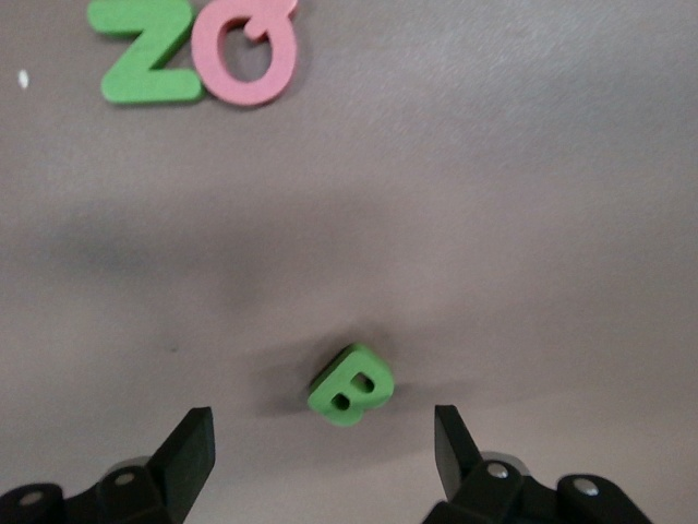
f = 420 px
**How far do I need to slide sideways to line up with the small green letter at (357, 382)?**
right by 1.3 centimeters

**tell me up or down in the wrist image to point at the small green letter at (357, 382)**
up

